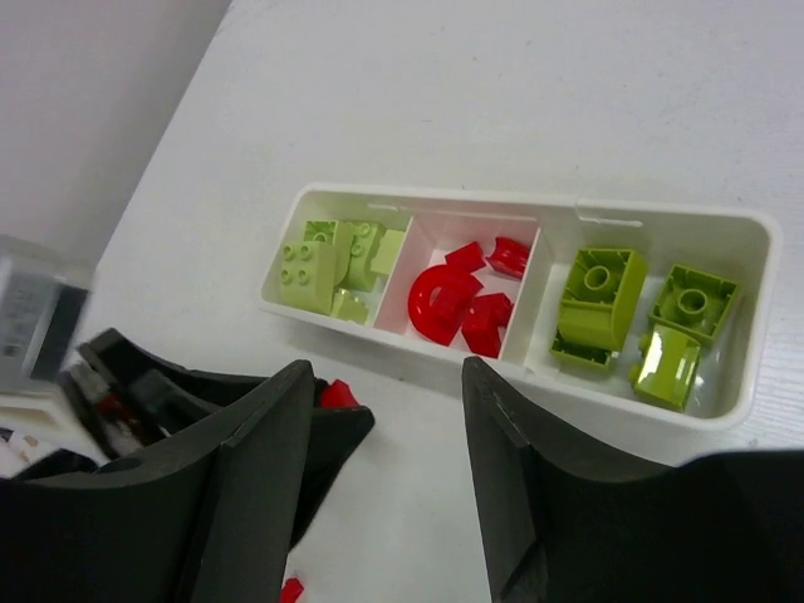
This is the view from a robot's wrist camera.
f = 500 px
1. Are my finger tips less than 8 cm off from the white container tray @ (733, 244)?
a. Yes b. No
b
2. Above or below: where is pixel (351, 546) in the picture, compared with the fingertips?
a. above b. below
b
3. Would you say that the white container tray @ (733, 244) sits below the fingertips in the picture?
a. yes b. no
b
